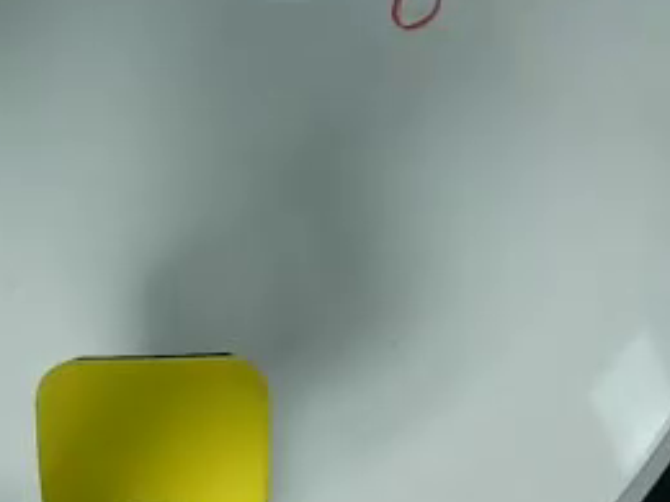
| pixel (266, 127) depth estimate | 21.2 centimetres |
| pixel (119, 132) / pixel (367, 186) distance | 10.0 centimetres |
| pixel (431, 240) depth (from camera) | 22.4 centimetres |
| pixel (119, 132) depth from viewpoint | 19.6 centimetres |
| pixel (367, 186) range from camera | 22.0 centimetres |
